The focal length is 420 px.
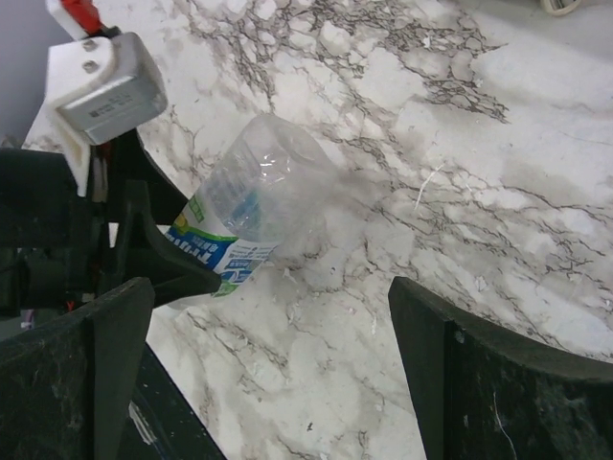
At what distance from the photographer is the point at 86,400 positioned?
0.10 metres

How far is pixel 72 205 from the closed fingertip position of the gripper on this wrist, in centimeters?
12.3

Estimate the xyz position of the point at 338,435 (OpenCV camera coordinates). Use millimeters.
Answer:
(26, 168, 338)

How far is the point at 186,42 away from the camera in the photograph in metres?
0.46

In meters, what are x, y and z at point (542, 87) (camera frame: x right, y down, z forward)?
(0.163, -0.098, 0.293)

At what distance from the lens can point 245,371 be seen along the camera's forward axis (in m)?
0.39

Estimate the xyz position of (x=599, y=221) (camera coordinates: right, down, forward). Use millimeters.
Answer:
(186, -5, 271)

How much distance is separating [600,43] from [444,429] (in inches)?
11.59

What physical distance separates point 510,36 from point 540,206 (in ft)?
0.41

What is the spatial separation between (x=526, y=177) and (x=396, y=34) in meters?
0.16

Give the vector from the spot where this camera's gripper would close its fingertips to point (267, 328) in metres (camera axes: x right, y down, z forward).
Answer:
(-0.022, 0.071, 0.231)

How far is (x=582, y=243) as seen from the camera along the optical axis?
0.27 metres

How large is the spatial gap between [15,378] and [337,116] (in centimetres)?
33.0

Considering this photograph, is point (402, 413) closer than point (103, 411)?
No

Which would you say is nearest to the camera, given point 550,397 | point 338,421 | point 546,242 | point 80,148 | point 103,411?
point 550,397

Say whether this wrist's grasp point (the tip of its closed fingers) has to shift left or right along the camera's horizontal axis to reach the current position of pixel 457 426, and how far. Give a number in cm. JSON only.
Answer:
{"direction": "right", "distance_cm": 4.8}

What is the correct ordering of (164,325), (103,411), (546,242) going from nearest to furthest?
(103,411) < (546,242) < (164,325)

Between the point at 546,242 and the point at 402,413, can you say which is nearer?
the point at 546,242

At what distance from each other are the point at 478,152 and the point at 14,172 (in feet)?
0.97

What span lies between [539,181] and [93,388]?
29.3cm

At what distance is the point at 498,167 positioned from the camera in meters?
0.30

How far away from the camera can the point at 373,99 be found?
0.35 m

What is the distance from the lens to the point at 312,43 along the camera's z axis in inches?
15.12

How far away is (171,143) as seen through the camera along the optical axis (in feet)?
1.51

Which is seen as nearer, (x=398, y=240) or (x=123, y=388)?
(x=123, y=388)

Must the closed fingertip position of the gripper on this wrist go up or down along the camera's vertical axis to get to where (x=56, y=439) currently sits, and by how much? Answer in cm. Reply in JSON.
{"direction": "down", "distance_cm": 2.5}

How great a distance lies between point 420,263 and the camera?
32.1 cm
